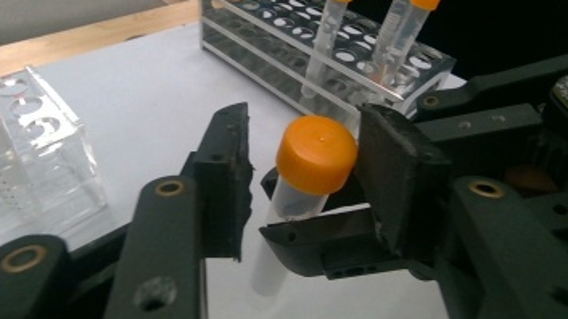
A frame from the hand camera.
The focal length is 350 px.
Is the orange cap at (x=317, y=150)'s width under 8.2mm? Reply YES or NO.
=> NO
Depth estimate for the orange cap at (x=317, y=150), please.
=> 94mm
